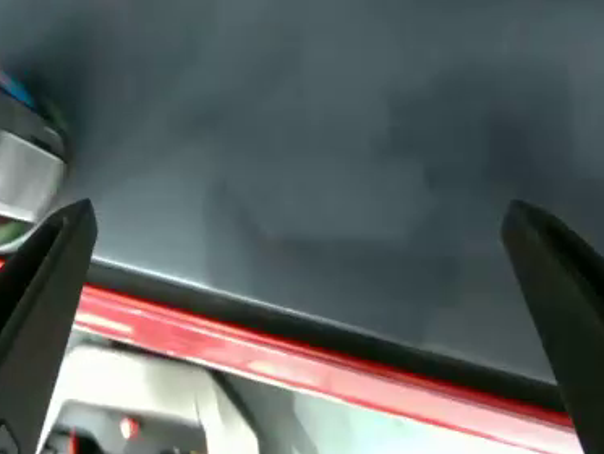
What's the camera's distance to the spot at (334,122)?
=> 20.0 cm
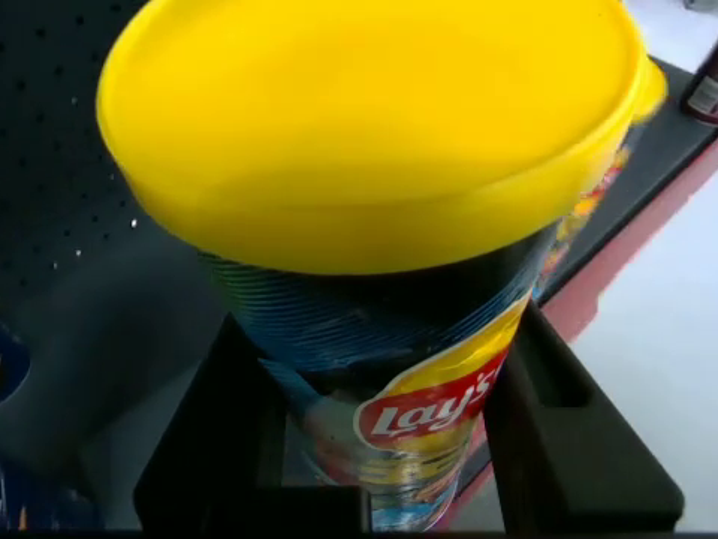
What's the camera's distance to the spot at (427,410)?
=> 7.9 cm
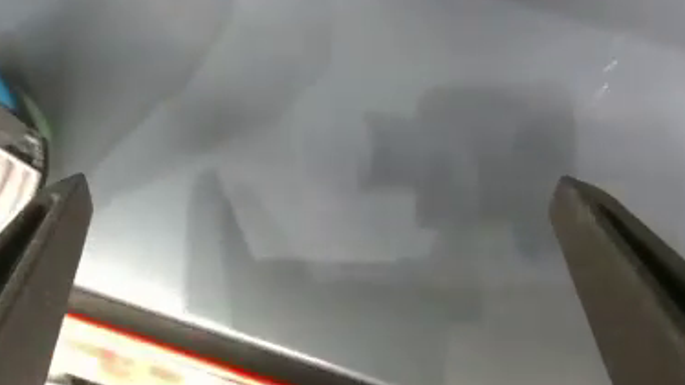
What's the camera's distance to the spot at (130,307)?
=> 17.9 cm
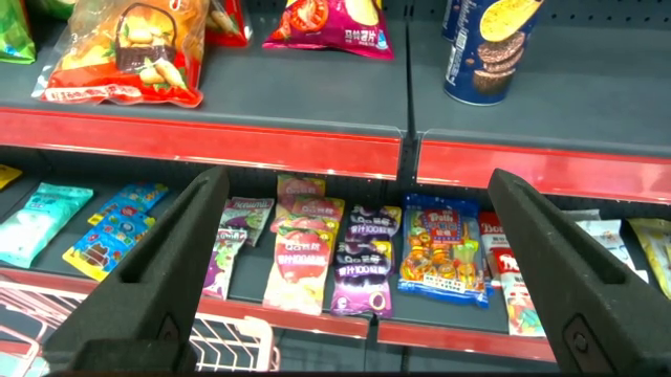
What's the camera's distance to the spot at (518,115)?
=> 34.9 cm
